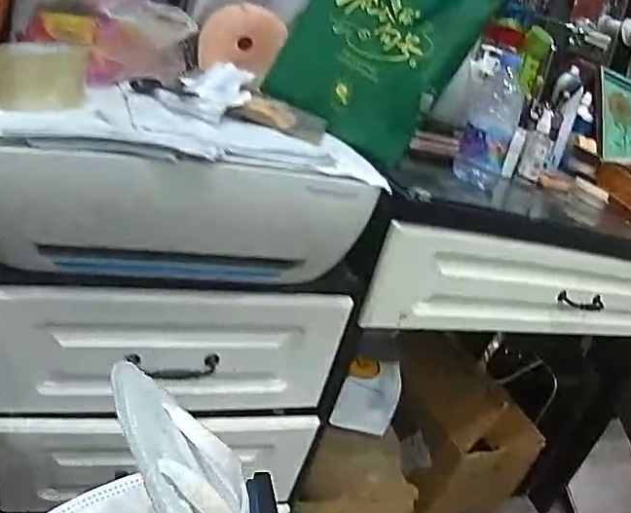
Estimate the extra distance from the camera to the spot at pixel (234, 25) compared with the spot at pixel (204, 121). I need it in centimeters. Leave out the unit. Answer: 27
